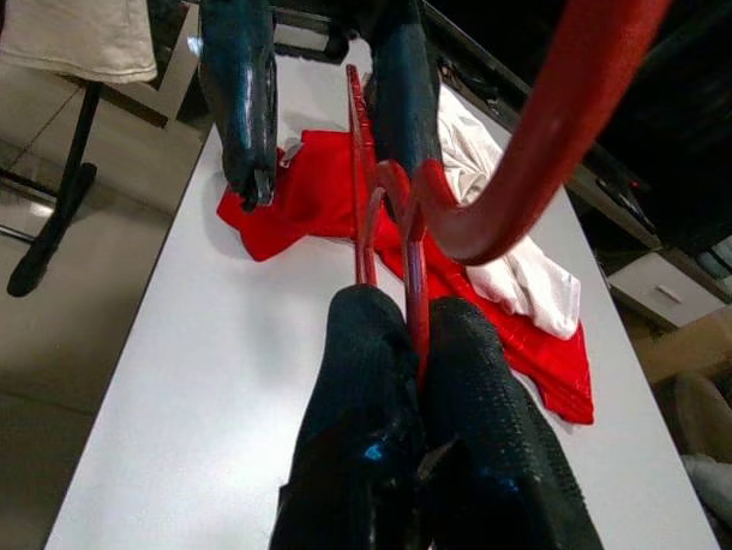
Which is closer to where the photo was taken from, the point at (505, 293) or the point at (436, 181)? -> Of the two, the point at (505, 293) and the point at (436, 181), the one nearest the camera is the point at (436, 181).
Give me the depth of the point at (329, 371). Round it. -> The point at (329, 371) lies at roughly 0.07 metres from the camera.
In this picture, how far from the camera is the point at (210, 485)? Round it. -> As far as I can tell, the point at (210, 485) is 0.26 metres from the camera.
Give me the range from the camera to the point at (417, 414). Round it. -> The point at (417, 414) sits 0.07 metres from the camera.
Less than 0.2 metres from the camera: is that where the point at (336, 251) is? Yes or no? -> No
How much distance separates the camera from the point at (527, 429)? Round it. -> From the viewpoint of this photo, the point at (527, 429) is 0.06 metres away.
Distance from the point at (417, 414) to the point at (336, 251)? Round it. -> Measured point to point, the point at (336, 251) and the point at (417, 414) are 0.37 metres apart.
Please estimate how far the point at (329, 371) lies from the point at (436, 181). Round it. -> Taking depth into account, the point at (329, 371) and the point at (436, 181) are 0.03 metres apart.
